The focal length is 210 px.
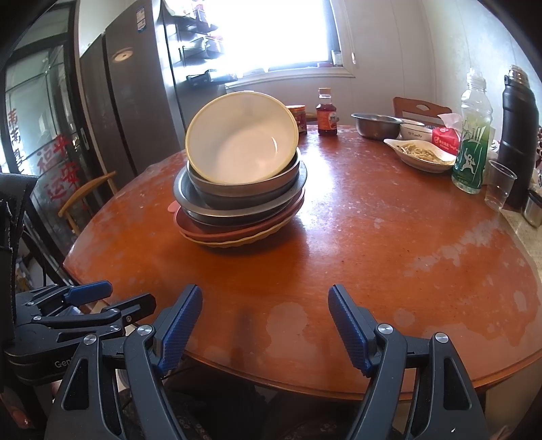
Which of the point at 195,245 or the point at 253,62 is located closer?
the point at 195,245

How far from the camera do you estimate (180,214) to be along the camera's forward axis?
225 mm

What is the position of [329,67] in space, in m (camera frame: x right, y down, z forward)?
(0.414, -1.102, 1.034)

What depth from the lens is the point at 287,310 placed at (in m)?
0.154

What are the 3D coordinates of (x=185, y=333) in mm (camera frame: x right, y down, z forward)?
(-40, 50, 87)

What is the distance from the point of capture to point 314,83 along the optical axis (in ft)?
3.712

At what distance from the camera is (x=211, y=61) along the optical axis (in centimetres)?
101.2

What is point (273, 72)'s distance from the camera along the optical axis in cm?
114.8

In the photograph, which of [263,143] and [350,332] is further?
[263,143]

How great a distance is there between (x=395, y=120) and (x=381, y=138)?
0.112m

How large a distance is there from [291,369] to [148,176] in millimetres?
582

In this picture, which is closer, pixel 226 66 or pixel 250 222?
pixel 250 222

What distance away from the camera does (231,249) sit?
22.0 centimetres

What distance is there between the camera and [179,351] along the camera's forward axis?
0.254 feet

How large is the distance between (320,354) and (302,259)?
0.094m

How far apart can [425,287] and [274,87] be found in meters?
1.517

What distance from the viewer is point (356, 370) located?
4.17 inches

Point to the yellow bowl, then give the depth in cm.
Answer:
[242,154], 21.7 cm
